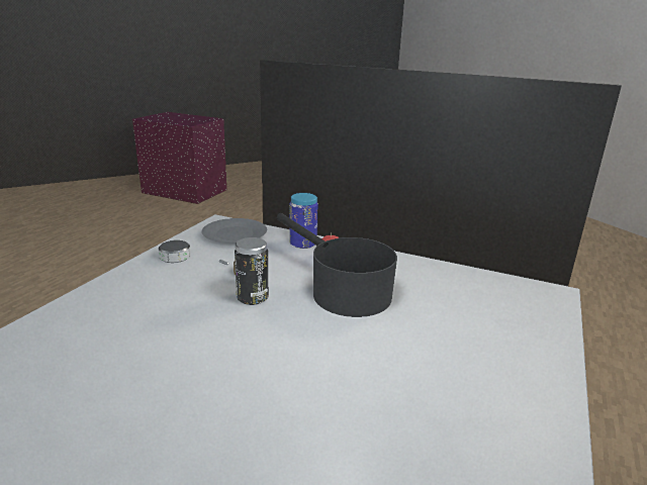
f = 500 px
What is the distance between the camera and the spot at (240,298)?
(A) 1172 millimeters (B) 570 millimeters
(A)
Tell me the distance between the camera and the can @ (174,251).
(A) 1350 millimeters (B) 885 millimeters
(A)
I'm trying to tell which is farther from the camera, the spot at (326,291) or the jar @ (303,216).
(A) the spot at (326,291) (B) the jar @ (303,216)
(B)
